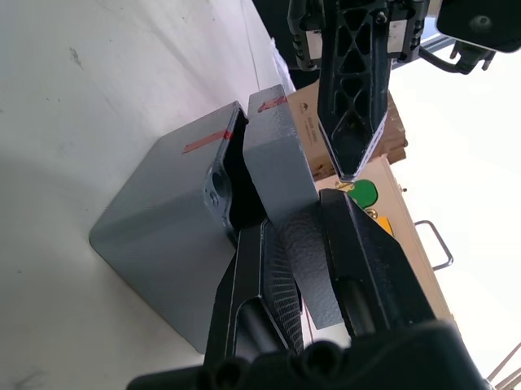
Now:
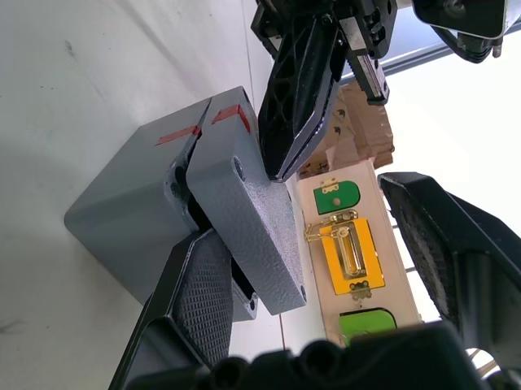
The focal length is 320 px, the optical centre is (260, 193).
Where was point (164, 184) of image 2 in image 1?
moved
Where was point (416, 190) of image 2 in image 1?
on the gripper
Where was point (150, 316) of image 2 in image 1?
on the gripper
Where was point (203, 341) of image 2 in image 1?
on the gripper
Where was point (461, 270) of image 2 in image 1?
on the gripper
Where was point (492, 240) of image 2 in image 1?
on the gripper
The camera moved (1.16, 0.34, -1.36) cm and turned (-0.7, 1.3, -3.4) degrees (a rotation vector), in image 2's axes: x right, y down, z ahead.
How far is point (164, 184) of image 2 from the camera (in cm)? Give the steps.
Match in image 1: it moved, so can't triangulate
Depth ≈ 8.9 cm
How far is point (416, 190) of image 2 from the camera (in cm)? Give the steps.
Match in image 1: it moves with the camera, so can't triangulate
Depth ≈ 7.6 cm
